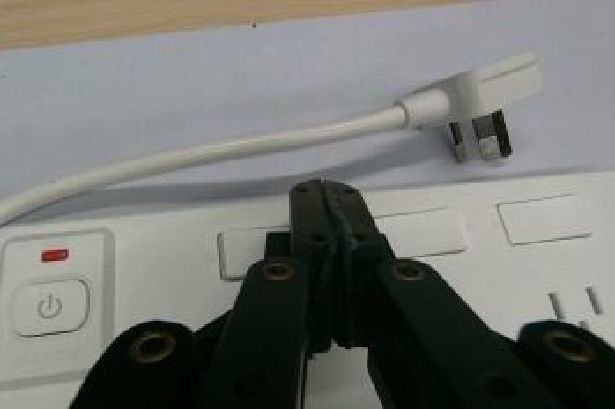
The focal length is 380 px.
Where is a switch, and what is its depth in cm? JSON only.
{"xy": [50, 304], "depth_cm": 9.7}
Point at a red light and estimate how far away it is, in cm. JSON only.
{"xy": [55, 254], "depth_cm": 10.2}
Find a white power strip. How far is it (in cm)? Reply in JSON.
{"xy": [547, 247], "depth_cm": 11.9}
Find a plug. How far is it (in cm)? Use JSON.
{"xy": [487, 89], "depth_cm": 12.7}
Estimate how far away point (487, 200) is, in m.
0.122
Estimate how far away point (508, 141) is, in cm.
15.1
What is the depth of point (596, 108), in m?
0.172
